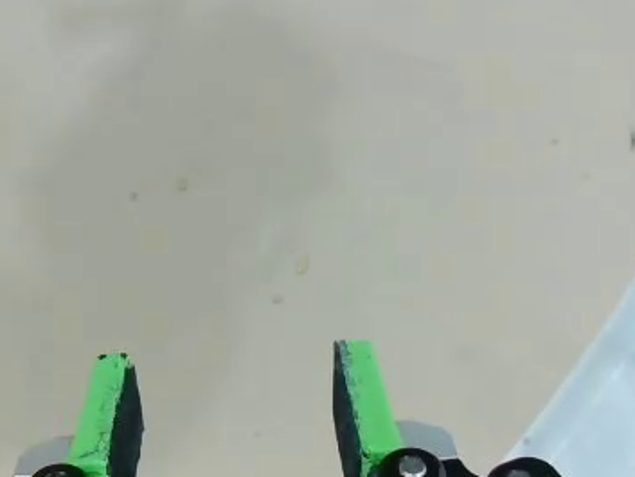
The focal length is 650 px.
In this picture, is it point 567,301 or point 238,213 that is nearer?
point 238,213

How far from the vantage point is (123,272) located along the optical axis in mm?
319

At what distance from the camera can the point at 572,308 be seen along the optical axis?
0.42 metres

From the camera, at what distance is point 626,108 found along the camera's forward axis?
1.239ft

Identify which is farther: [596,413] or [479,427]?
[596,413]

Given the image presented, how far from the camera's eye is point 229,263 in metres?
0.34

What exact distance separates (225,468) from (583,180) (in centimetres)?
28.3

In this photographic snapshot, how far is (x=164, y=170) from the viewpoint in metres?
0.31

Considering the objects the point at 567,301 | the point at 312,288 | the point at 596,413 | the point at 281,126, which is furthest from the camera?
the point at 596,413

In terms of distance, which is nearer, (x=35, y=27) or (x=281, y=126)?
(x=35, y=27)

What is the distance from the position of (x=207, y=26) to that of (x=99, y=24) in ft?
0.17

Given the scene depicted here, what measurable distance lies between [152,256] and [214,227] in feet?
0.12

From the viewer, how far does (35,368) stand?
322 millimetres

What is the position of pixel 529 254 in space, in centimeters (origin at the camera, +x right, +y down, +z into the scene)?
(13.2, 1.0, 39.1)

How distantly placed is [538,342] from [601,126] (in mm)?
146

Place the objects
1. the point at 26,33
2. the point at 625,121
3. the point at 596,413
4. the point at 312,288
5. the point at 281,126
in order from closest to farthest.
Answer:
the point at 26,33 < the point at 281,126 < the point at 312,288 < the point at 625,121 < the point at 596,413

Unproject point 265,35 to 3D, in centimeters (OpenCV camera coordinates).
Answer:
(-2.3, -9.7, 30.0)

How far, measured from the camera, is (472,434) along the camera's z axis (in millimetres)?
430

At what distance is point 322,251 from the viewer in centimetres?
34.8

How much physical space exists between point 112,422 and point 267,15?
9.08 inches

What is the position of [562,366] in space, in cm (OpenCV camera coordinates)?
(17.4, 8.9, 43.5)

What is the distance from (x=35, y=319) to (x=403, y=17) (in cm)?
24.5

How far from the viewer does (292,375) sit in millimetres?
370
